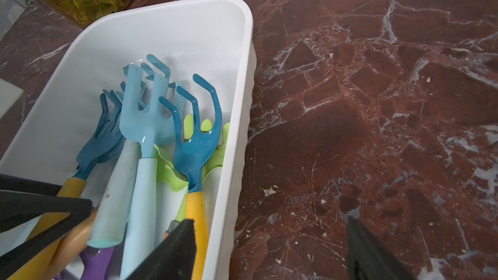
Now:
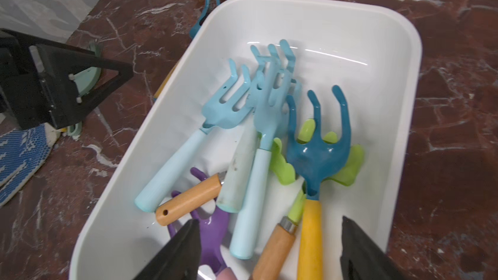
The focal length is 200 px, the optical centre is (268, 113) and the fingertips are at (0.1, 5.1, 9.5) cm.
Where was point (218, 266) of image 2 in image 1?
out of view
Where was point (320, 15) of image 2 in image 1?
[183, 17]
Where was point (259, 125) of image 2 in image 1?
[132, 135]
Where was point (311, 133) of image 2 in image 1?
[192, 128]
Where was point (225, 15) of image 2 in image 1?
[92, 40]
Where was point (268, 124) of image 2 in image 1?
[145, 131]
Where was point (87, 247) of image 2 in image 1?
out of view
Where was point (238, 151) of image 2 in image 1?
[112, 176]
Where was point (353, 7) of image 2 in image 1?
[201, 1]
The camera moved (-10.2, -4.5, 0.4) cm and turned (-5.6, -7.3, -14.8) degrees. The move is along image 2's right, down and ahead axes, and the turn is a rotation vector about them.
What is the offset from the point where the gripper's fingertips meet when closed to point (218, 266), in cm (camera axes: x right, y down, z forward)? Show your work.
In image 1: out of view, so can't triangulate
Depth by eye ≈ 20.8 cm
Right of the camera ≈ -5.2 cm
Down from the camera ≈ 14.8 cm
From the fingertips = (right, down, depth) − fingertips = (-5.2, 14.8, 20.8) − (0.1, 5.1, 9.5) = (-5.3, 9.7, 11.3) cm
If I closed now, would that point be between the fingertips? no
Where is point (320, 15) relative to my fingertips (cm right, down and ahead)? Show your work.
In image 1: (183, 17)
Lens distortion: small
Without the rotation = (183, 17) rotated by (5.6, 7.3, 14.8) degrees = (237, -20)
Shift in x = 237 − 320 = -83 px
Pixels from centre = 237 − 268 = -31 px
Depth = (focal length × move right − pixels from centre × move ahead) / shift = (200 × (-10.2) − (-31) × 0.4) / (-83) = (-2040 − (-12.4)) / (-83) = -2027.6 / (-83) = 24.4 cm
Right of the camera ≈ 6.5 cm
Down from the camera ≈ -11.2 cm
From the fingertips = (right, down, depth) − fingertips = (6.5, -11.2, 24.4) − (0.1, 5.1, 9.5) = (6.4, -16.3, 14.9) cm
If I closed now, would that point be between the fingertips? no
